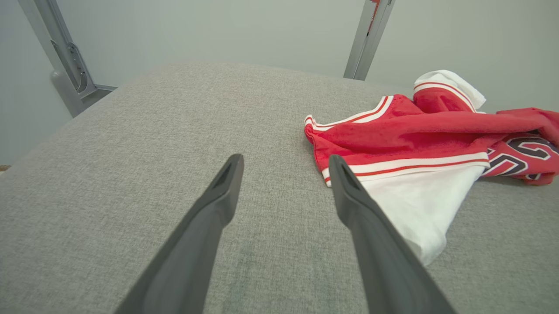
From the camera, how far is point (434, 44)?

59.8 centimetres

From the camera, how far is point (471, 59)?

60.6 centimetres

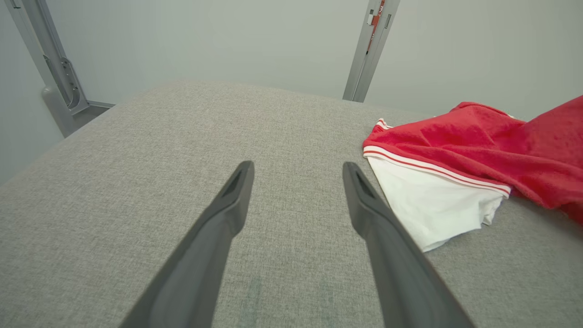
From the camera, how far is point (150, 169)?

21.9 centimetres

From the camera, how far is point (269, 163)?

24.0 centimetres

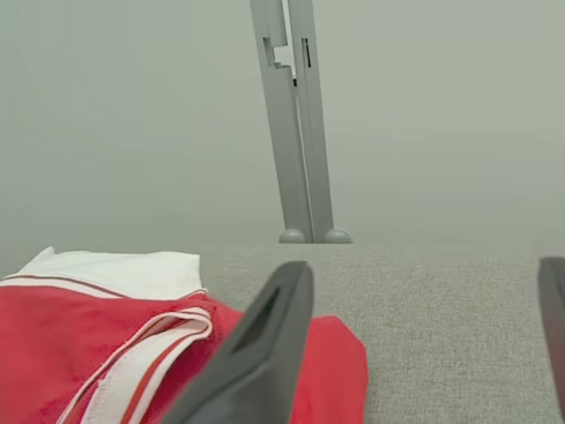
From the camera, how far is point (141, 147)?

85.1 centimetres

From the camera, how far is point (119, 283)?

37.0 centimetres

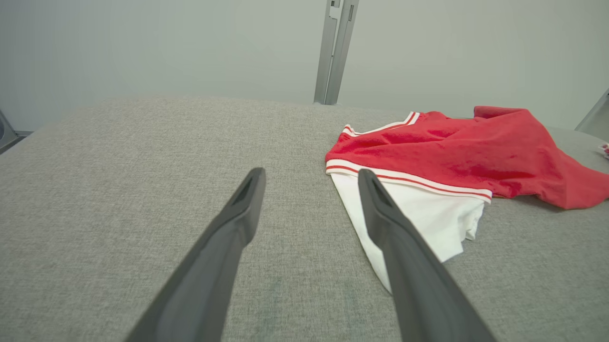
From the camera, how far is point (234, 177)?

21.9 centimetres

From the camera, how far is point (350, 12)?

57.1 centimetres

